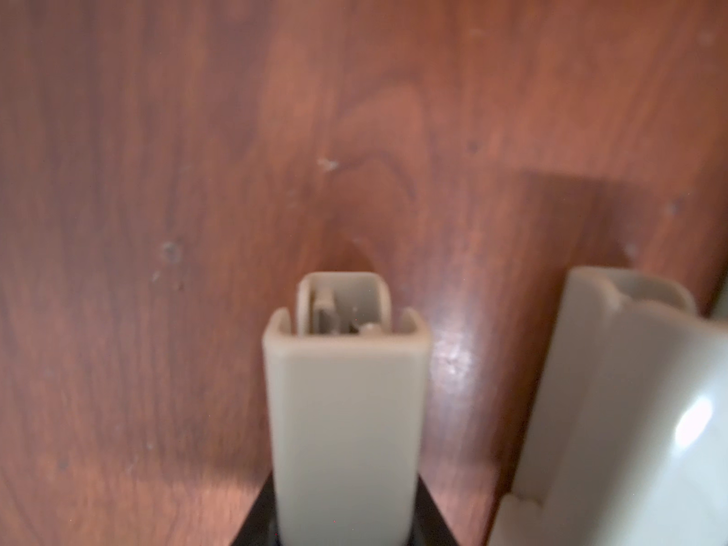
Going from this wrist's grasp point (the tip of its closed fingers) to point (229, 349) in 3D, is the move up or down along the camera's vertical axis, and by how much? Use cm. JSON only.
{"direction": "up", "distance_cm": 3.2}

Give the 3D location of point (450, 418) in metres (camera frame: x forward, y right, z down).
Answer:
(0.092, 0.025, 0.040)

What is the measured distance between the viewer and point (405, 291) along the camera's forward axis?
8.1 centimetres

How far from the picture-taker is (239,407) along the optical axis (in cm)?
8.7

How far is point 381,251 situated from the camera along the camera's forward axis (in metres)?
0.077

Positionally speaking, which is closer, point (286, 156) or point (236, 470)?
point (286, 156)

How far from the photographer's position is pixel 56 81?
6.3 cm

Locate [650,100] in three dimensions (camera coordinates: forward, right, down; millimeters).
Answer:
(72, 64, -36)

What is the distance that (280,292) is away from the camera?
0.258 ft

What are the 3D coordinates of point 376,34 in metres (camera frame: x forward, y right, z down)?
(0.065, 0.003, -0.047)

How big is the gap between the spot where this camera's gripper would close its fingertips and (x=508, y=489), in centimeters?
5.4

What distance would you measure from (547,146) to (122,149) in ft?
0.322

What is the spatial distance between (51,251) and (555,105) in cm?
12.5

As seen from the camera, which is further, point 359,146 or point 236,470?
point 236,470

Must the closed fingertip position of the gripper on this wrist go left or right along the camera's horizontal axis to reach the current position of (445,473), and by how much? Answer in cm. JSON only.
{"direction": "right", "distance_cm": 3.1}

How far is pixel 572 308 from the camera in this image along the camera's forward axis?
7.6 cm

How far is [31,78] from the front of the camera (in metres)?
0.063

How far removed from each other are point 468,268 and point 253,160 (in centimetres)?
5.8

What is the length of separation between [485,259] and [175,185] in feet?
0.255

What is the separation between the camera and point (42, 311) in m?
0.076

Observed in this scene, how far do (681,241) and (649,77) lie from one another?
0.038 meters

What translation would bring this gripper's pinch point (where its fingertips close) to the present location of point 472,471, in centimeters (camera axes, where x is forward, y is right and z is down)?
(0.3, 3.9, 0.7)

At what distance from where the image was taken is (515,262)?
0.080m

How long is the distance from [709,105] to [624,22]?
2.7cm
